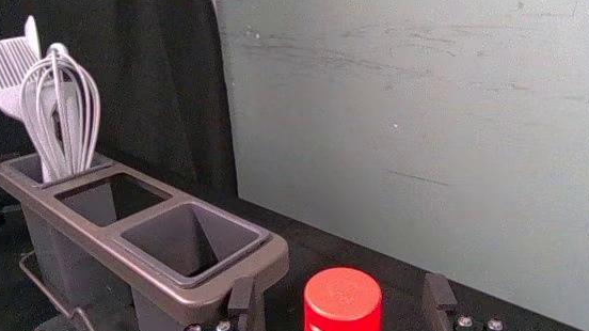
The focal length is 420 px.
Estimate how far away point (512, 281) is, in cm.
70.1
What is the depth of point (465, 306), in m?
0.381
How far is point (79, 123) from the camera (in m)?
0.305
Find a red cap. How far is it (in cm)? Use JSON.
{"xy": [344, 298], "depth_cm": 15.1}
